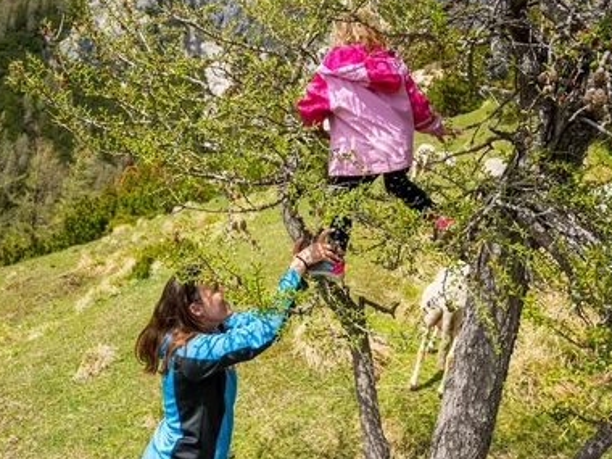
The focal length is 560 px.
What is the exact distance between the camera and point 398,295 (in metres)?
8.60

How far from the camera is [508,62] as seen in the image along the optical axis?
9.58ft

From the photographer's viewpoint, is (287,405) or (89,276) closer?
(287,405)

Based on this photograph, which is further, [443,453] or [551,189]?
[443,453]

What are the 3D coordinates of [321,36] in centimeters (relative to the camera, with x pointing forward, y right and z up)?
(363, 10, 124)

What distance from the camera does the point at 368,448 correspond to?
3609 mm

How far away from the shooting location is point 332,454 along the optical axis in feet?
18.4

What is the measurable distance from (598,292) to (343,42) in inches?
84.8

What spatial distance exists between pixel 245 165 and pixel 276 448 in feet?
12.7

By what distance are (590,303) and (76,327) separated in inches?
403

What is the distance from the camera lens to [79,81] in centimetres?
324

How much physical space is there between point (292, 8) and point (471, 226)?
1.83 m

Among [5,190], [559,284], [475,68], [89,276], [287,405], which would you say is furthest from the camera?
[5,190]

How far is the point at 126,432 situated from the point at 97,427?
0.45 metres

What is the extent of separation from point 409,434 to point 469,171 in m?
3.33

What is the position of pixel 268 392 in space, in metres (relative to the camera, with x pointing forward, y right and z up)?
(6.84, -0.47, -2.02)

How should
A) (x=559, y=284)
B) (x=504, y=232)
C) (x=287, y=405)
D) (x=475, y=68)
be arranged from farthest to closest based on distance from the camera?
(x=287, y=405)
(x=475, y=68)
(x=504, y=232)
(x=559, y=284)

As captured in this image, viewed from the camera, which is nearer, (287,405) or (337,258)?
(337,258)

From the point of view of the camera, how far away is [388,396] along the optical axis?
6.44m

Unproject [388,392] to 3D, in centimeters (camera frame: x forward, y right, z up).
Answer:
(654, 97, -192)

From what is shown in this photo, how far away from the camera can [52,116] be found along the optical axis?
3.26 meters

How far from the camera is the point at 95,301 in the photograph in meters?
12.5

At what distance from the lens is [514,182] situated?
2.75 meters
